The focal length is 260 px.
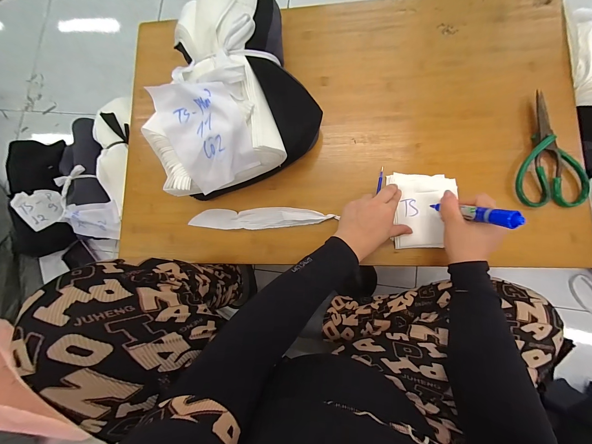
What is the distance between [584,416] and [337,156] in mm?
664

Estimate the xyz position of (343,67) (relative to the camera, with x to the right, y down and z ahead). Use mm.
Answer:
(89, -290, 481)

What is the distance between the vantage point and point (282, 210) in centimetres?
45.2

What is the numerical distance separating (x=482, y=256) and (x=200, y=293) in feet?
1.246

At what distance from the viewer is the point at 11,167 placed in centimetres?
68.2

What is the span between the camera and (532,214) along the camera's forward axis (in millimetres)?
408

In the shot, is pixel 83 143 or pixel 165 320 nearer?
pixel 165 320

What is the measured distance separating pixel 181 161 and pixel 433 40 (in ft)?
1.601

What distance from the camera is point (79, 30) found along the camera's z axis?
2.391 feet

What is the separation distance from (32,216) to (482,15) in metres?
1.080

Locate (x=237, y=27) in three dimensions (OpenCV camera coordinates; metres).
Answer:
(-0.080, -0.270, 0.356)

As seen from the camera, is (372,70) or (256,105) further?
(372,70)

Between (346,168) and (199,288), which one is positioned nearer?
(199,288)

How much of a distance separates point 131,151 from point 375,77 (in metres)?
0.489

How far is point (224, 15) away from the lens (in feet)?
1.198

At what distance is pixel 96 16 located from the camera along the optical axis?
751 mm

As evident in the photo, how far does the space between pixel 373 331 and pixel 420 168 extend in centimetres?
29.4

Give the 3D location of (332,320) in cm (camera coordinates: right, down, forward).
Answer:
(6.8, 18.3, 47.2)

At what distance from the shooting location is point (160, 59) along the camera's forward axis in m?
0.552

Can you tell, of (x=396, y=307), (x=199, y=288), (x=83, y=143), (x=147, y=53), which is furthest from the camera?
(x=83, y=143)

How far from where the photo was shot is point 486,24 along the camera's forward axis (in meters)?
0.457

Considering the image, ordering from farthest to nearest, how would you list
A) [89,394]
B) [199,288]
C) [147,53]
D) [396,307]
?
[147,53], [396,307], [199,288], [89,394]

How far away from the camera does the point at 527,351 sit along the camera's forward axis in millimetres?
344
